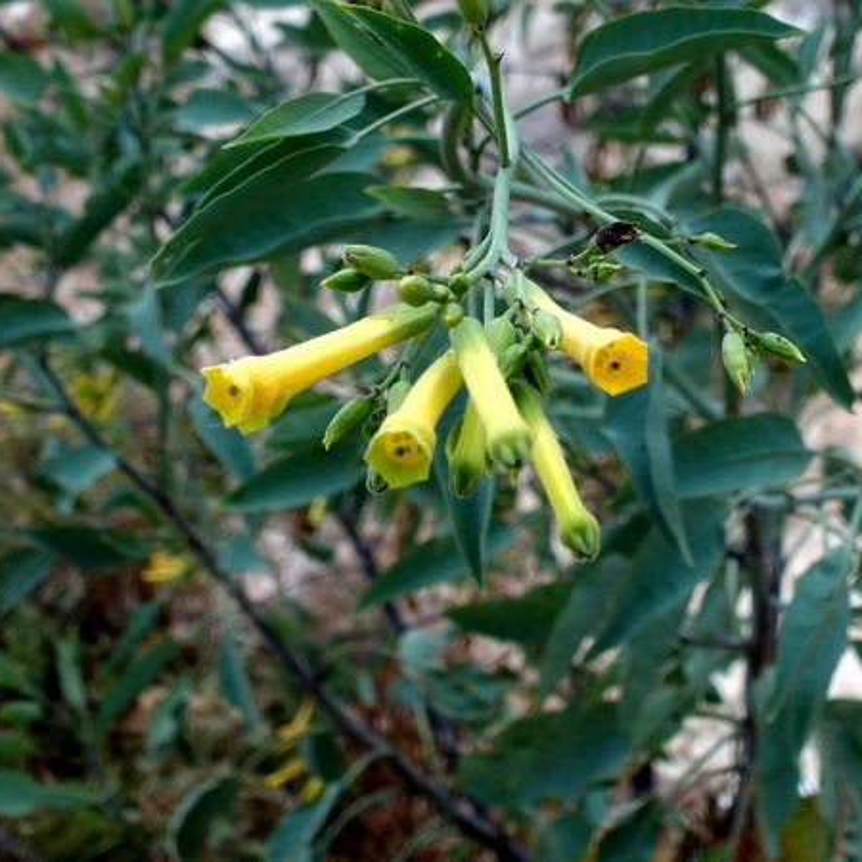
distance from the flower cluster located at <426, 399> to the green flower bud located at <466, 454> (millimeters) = 10
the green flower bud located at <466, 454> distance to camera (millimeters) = 194
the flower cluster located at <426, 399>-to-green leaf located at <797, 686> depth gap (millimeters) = 74
